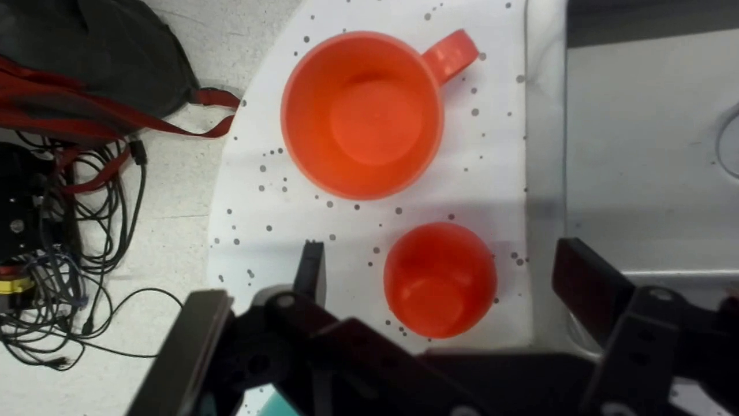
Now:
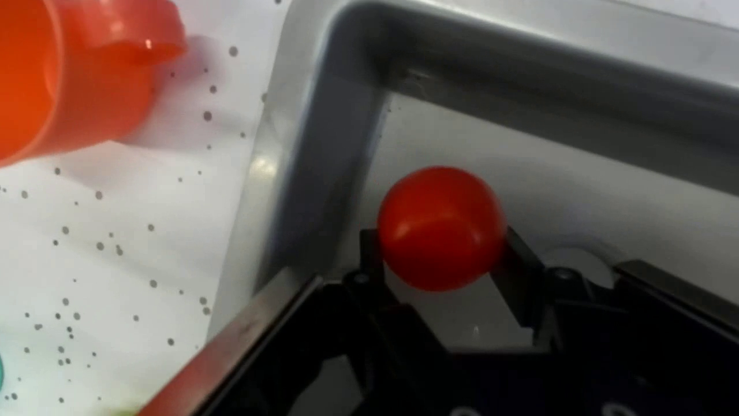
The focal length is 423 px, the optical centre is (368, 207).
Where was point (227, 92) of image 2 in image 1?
[488, 87]
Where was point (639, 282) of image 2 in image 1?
on the gripper
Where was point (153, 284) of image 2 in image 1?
hidden
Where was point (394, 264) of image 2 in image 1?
moved
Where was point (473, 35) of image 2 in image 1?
out of view
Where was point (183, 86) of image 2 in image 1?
[449, 99]
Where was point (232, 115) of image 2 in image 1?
[497, 102]
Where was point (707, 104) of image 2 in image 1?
out of view
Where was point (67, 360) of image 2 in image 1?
hidden
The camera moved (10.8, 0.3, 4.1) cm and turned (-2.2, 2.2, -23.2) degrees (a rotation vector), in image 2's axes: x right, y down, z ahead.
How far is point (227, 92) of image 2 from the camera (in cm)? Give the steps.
In image 1: (488, 87)
Lens distortion: small
With the camera's turn undone = (488, 87) rotated by (2.2, -2.2, 23.2) degrees = (513, 125)
Shift in x = 513 - 227 = 286 px
Pixels from centre = 513 - 368 = 145 px
Depth = (focal length * move right - pixels from centre * move ahead) / shift = (423 * 10.8 - 145 * 4.1) / 286 = (4568.4 - 594.5) / 286 = 3973.9 / 286 = 13.9 cm
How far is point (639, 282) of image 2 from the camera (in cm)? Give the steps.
In image 1: it moves with the camera, so can't triangulate
Estimated depth ~ 11.9 cm
